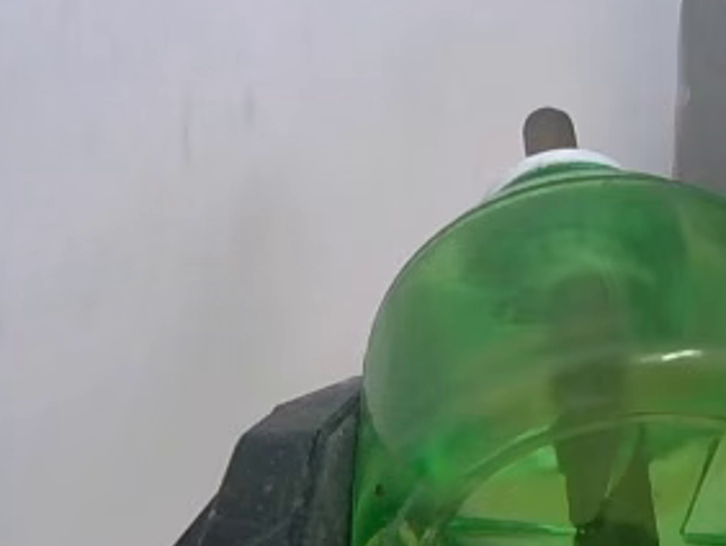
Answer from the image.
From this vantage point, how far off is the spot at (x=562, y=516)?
3.0 inches
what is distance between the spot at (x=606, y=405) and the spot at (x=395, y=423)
0.7 inches
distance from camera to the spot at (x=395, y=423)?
3.1 inches
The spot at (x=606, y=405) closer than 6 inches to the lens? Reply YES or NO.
YES
